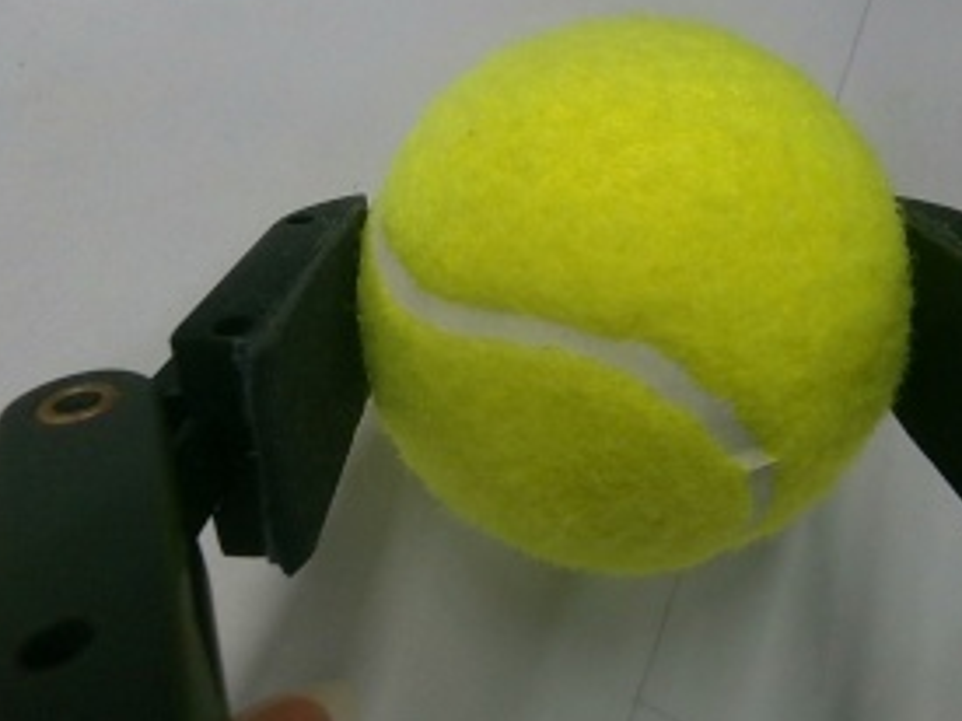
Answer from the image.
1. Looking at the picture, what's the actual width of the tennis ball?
6.0 centimeters
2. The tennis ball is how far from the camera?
6.9 centimeters
